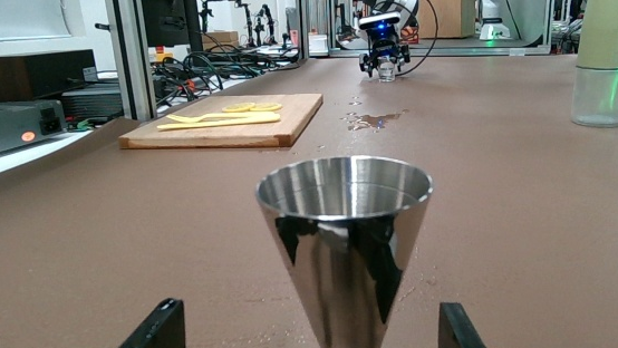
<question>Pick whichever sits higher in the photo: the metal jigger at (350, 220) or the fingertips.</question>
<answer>The metal jigger at (350, 220) is higher in the photo.</answer>
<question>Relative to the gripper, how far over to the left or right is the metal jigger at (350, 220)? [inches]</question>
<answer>About 0.5 inches right.</answer>
